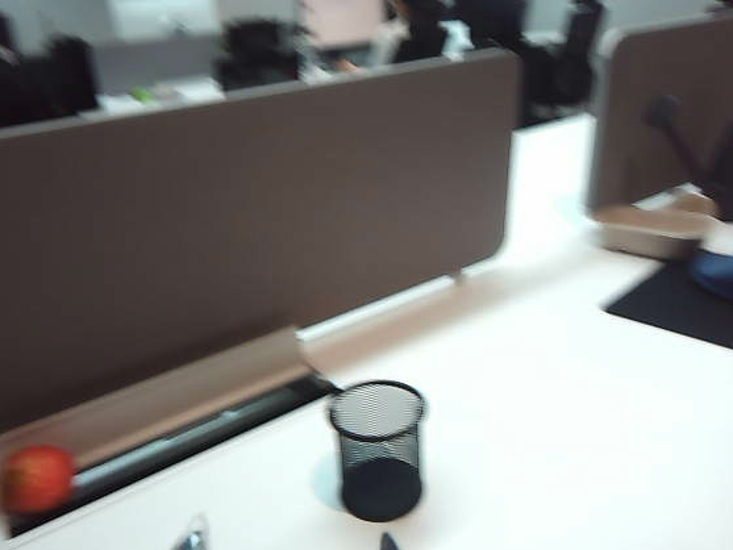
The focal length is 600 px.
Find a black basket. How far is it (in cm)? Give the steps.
Position in the image: (377, 446)
Edges: (376, 380), (376, 521)
Span in the image = 521 - 380 = 141 px
Real span ≈ 12.7 cm
Distance = focal length * real span / span in the image = 600 * 12.7 / 141 = 54.0 cm
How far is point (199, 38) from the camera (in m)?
4.323
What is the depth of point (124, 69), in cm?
415.3
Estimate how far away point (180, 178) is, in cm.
65.5
